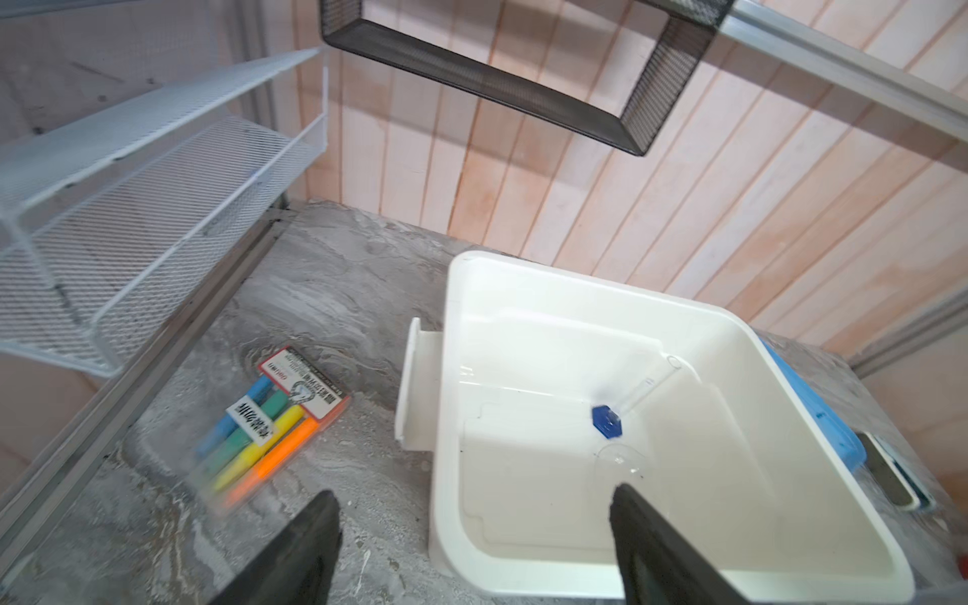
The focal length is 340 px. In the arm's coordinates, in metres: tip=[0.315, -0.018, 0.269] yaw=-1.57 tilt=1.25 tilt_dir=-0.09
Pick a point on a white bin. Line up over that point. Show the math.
White bin: at (552, 339)
Where the gripper would land: below the image
Error right in the image ≈ 0.136 m
Error up in the image ≈ 0.215 m
Image right, in the arm's axes = (cos(yaw), sin(yaw)) = (cos(-1.57), sin(-1.57)) = (0.001, -1.000)
Image up, in the arm's axes = (-sin(yaw), cos(yaw)) = (1.000, 0.001)
Move = error right × image right + error up × image up = 0.136 × (0.001, -1.000) + 0.215 × (1.000, 0.001) = (0.215, -0.136) m
Target = tip + move = (0.315, -0.018) + (0.215, -0.136) = (0.530, -0.154) m
Distance to move = √(0.215² + (-0.136)²) = 0.254 m
Lined up to begin with (within 0.02 m)? 0.254 ≥ 0.02, so no
